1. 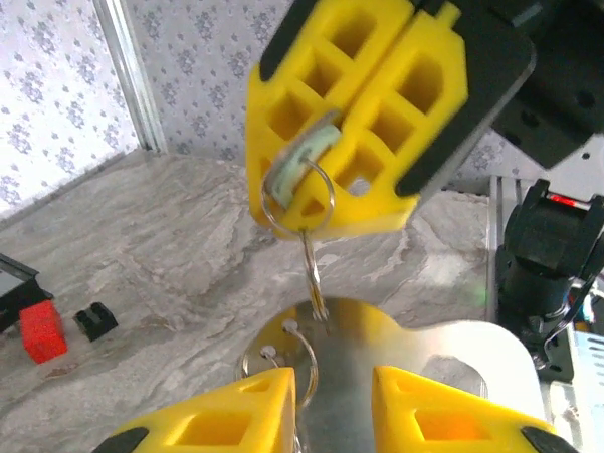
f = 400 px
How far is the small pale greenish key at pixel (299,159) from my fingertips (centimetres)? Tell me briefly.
About 5 cm from the small pale greenish key at pixel (299,159).
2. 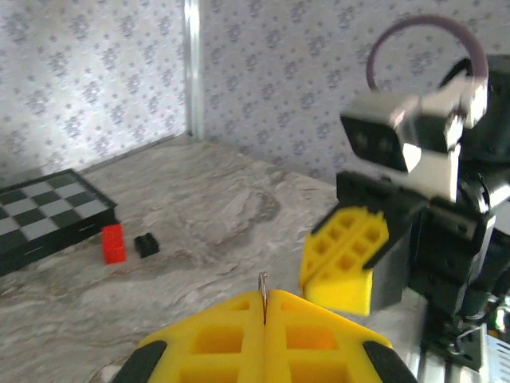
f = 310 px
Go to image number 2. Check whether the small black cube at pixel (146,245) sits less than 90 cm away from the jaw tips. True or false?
true
